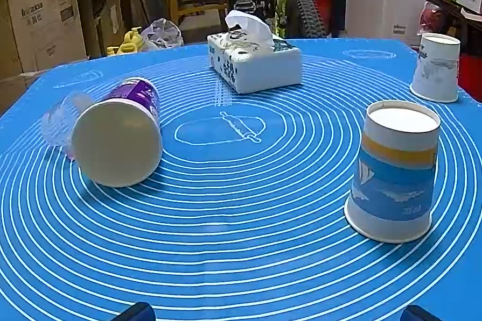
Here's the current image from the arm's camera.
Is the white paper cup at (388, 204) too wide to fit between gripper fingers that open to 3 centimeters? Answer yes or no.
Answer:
Yes.
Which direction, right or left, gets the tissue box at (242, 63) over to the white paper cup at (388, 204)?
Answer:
right
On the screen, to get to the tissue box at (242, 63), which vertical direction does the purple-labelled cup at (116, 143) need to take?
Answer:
up
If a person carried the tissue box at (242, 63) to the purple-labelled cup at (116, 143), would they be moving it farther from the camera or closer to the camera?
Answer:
closer
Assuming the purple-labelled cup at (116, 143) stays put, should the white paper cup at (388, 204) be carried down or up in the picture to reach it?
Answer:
up
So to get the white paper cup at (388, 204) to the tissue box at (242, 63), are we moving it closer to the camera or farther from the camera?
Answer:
farther
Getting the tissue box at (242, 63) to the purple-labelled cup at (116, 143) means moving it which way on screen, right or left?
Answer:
left
